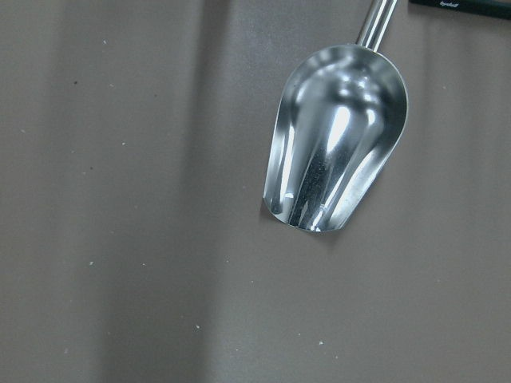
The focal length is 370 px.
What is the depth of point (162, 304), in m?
0.305
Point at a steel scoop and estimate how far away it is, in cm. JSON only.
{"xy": [341, 116], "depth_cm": 28.8}
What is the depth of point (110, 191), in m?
0.311
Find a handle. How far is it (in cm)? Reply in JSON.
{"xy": [368, 36], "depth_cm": 27.8}
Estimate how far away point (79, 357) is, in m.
0.300
